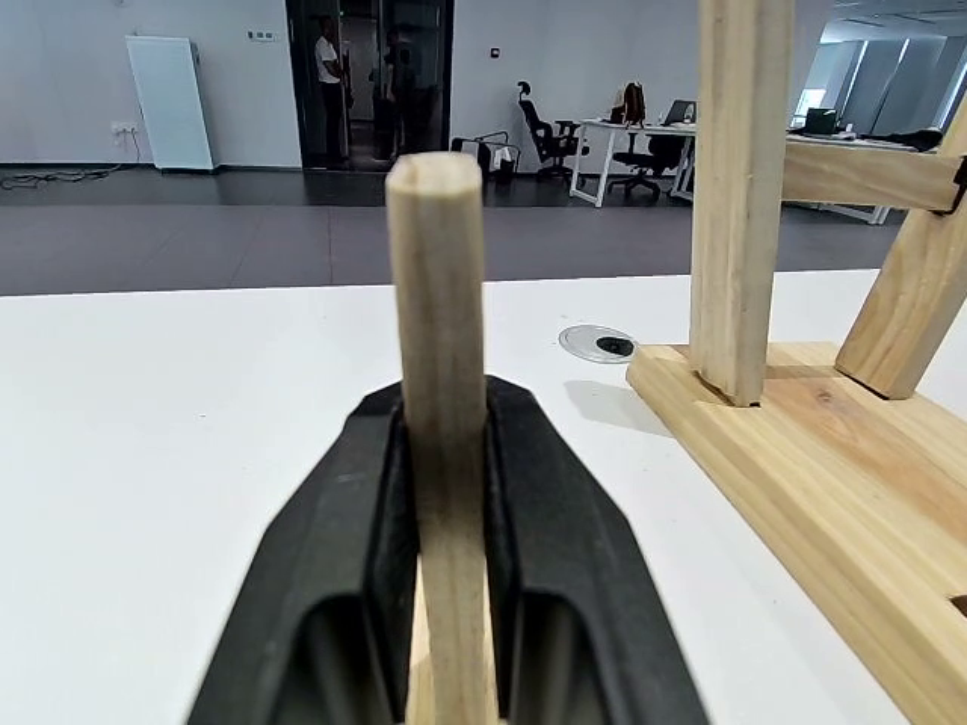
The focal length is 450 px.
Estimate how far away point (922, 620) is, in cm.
13.2
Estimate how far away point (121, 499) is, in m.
0.17
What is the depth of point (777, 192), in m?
0.18
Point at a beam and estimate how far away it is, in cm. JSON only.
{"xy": [747, 33], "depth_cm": 15.9}
